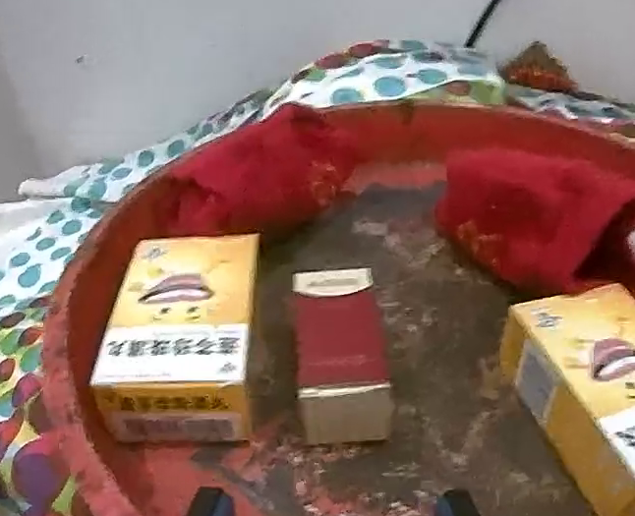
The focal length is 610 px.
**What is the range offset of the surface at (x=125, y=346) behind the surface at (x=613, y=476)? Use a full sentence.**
The depth of the surface at (x=125, y=346) exceeds that of the surface at (x=613, y=476) by 40 mm.

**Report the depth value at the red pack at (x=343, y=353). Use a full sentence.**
Along the camera's viewing axis, the red pack at (x=343, y=353) is 193 mm out.

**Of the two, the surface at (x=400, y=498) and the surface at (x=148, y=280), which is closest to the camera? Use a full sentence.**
Weighing the surface at (x=400, y=498) against the surface at (x=148, y=280) for camera distance, the nearer is the surface at (x=400, y=498).

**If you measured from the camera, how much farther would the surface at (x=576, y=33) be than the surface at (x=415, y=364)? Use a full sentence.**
The front-to-back separation from the surface at (x=415, y=364) back to the surface at (x=576, y=33) is 252 mm.

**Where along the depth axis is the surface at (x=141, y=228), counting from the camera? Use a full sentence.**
The range from the camera to the surface at (x=141, y=228) is 270 mm.

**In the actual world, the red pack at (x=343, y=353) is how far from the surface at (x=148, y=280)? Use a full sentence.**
The red pack at (x=343, y=353) and the surface at (x=148, y=280) sit about 84 mm from each other.

